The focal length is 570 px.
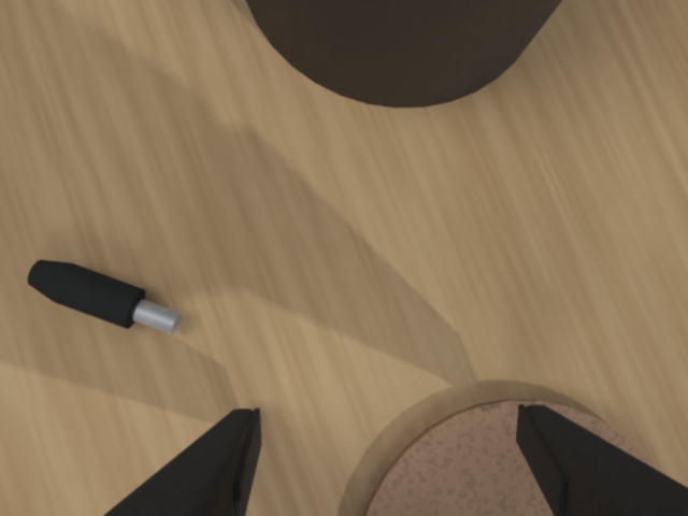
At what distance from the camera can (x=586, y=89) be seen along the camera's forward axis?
163 millimetres

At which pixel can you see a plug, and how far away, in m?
(100, 296), 0.131 m

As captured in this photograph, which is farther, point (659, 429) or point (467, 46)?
point (659, 429)

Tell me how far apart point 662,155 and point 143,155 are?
14.3 cm

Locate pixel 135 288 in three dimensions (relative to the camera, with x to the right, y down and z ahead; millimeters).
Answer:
(-49, 7, 135)

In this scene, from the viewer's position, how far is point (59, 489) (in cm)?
13.3

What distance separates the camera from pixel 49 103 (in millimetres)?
148

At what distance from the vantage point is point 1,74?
14.8 cm

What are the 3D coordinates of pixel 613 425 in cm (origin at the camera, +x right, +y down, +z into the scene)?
(6.9, 4.3, 14.7)

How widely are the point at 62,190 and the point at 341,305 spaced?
7.6cm

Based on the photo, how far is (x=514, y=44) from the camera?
0.138m

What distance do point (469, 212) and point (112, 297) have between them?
9.2 centimetres

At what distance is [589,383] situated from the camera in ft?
0.487

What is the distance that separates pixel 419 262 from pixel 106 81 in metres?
0.095

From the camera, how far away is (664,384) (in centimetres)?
15.0

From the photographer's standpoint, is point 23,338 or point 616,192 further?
point 616,192

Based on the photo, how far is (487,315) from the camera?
0.489 ft
